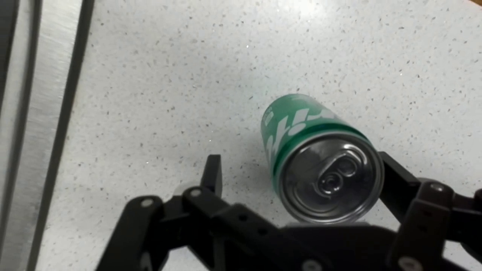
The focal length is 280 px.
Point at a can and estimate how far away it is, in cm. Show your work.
Position in the image: (325, 163)
Edge pixels: (284, 206), (345, 122)
Apparent size = sqrt((345 - 284)**2 + (206 - 122)**2) = 104 px
Real size ~ 5.6 cm
Depth = focal length * real size / apparent size = 280 * 5.6 / 104 = 15.1 cm
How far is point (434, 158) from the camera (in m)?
0.27
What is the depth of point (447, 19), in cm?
22.9
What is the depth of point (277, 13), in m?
0.21
